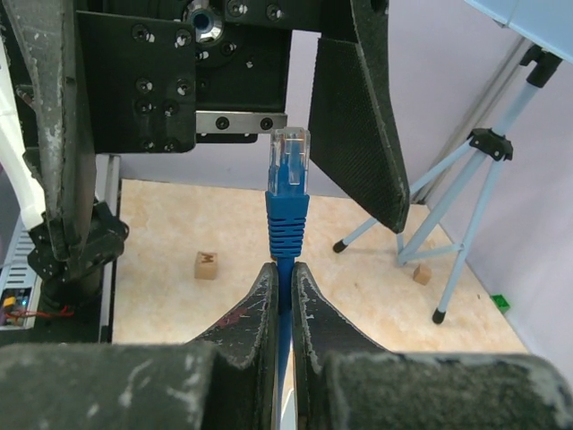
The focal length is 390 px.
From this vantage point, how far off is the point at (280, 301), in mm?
About 104 mm from the camera.
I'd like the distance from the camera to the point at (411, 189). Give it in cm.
Maybe 62.2 cm.
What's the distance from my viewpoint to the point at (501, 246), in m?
Around 0.804 m.
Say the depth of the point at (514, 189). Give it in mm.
The depth is 787 mm.
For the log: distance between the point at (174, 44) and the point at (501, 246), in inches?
Looks like 33.0 in.
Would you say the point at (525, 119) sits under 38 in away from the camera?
yep
